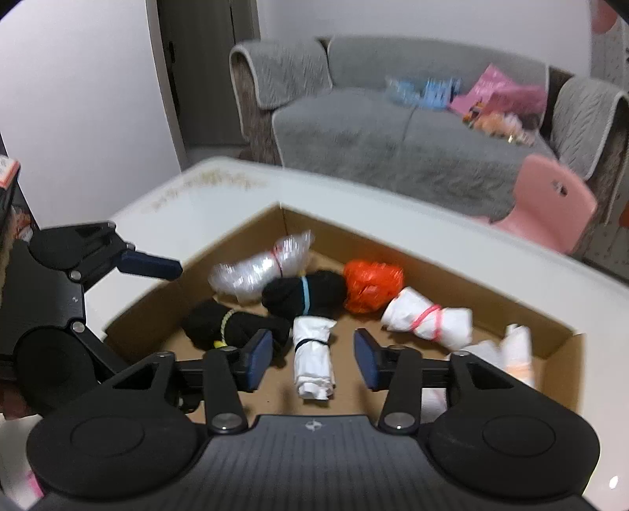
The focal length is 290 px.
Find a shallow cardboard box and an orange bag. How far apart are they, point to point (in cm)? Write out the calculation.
Shallow cardboard box: pixel (558, 338), depth ≈ 17.0 cm
Orange bag: pixel (373, 287), depth ≈ 22.7 cm
Difference across the image ≈ 15.7 cm
Depth difference = 22.7 - 17.0 = 5.7 cm
Total distance = sqrt(difference across the image^2 + depth difference^2) = sqrt(15.7^2 + 5.7^2) = 16.7 cm
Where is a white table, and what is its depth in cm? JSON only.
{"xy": [221, 204], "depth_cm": 41.9}
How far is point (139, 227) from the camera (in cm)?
39.8
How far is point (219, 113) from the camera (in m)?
1.925
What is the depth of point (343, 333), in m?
0.233
